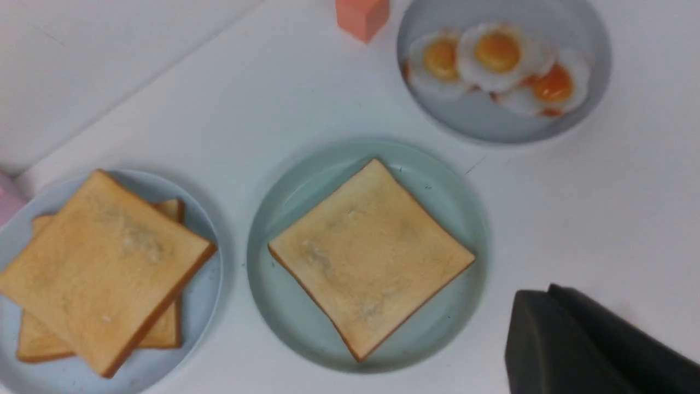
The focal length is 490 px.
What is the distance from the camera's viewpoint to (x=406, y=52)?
0.458 m

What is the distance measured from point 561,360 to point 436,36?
1.396 feet

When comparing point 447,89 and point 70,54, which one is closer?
point 70,54

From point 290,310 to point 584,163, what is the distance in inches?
10.86

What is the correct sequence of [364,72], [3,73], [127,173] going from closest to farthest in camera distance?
1. [3,73]
2. [127,173]
3. [364,72]

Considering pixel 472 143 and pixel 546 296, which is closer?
pixel 546 296

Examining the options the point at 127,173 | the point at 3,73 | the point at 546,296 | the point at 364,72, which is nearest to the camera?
the point at 546,296

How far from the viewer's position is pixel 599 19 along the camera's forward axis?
0.457 metres

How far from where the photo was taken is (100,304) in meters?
0.346

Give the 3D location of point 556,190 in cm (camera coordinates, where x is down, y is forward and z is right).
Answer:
(-1.0, 41.5, 17.0)

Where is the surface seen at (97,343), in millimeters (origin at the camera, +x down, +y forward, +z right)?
(95, 336, -173)

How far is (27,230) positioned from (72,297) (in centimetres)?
8.5

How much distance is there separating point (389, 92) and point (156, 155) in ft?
0.704

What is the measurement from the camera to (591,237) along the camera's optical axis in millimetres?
400

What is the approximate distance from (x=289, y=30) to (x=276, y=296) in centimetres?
26.1

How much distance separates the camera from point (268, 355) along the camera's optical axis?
36.7cm

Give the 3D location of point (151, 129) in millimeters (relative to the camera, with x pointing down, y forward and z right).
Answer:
(-65, 442, -180)

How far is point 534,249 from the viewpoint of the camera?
0.397 m

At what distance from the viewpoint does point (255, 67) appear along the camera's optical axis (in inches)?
18.38

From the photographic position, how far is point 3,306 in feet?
1.231

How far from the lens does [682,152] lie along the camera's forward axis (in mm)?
426

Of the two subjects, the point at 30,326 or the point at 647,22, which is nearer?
the point at 30,326
